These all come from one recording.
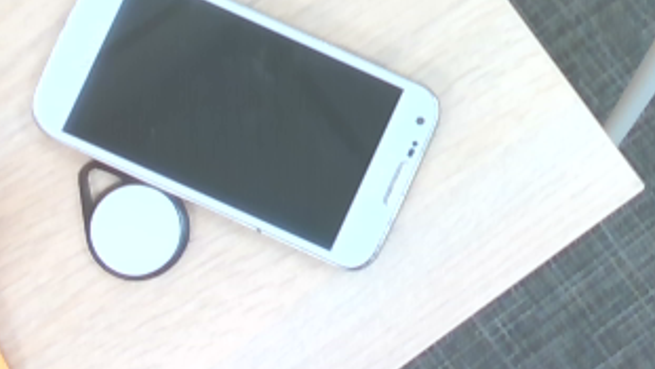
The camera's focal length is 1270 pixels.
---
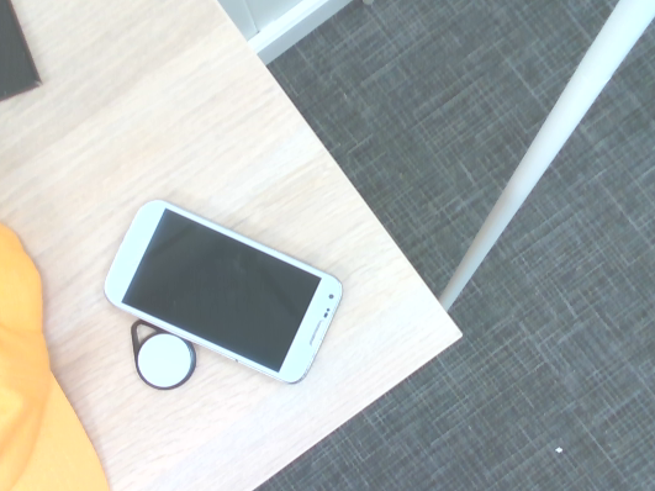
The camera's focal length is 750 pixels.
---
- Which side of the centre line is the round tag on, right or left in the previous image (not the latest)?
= left
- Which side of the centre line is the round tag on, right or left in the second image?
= left
